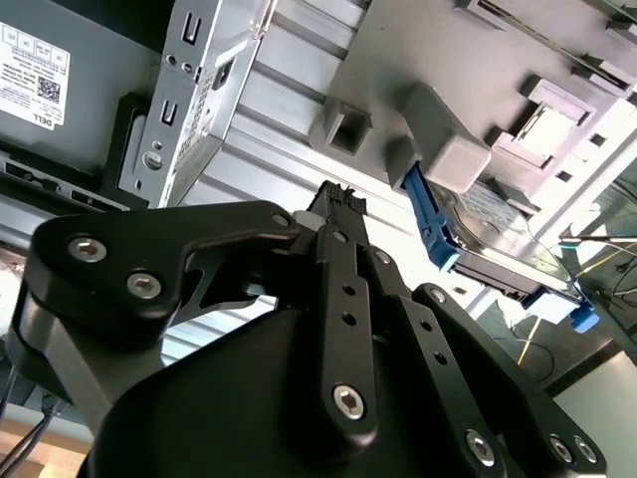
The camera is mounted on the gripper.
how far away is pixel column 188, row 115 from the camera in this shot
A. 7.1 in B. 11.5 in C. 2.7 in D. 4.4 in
A. 7.1 in
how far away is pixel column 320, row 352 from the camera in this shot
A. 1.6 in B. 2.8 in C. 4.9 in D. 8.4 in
B. 2.8 in
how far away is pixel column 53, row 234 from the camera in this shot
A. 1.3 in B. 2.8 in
B. 2.8 in
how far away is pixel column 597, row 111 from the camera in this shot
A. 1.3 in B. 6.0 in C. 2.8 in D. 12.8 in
D. 12.8 in
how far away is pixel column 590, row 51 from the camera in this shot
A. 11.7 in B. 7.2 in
A. 11.7 in
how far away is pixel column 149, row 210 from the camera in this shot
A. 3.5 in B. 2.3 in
A. 3.5 in
